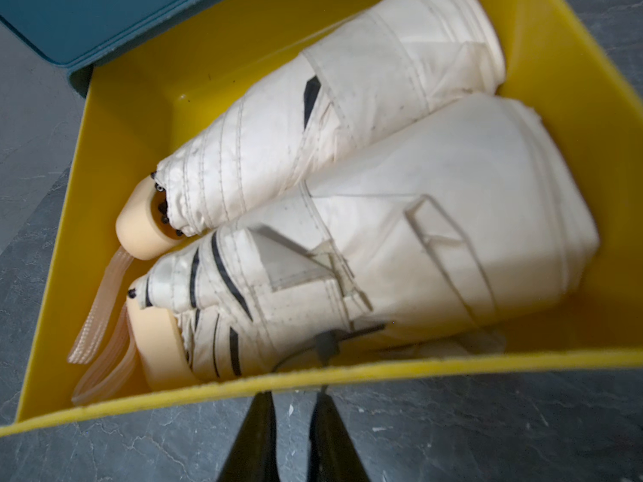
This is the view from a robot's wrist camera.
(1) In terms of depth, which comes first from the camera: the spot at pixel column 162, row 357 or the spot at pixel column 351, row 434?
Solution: The spot at pixel column 351, row 434
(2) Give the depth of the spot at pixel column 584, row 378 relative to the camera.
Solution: Around 15.3 cm
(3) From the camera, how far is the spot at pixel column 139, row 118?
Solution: Around 16.6 cm
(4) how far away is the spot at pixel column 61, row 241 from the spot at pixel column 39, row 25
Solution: Around 8.5 cm
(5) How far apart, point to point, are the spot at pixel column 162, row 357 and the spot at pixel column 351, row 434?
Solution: Around 7.4 cm
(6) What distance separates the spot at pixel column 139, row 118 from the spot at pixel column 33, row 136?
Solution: Around 41.0 cm
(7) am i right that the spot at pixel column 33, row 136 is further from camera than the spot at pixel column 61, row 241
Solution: Yes
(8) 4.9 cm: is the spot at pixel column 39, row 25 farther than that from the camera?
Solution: Yes
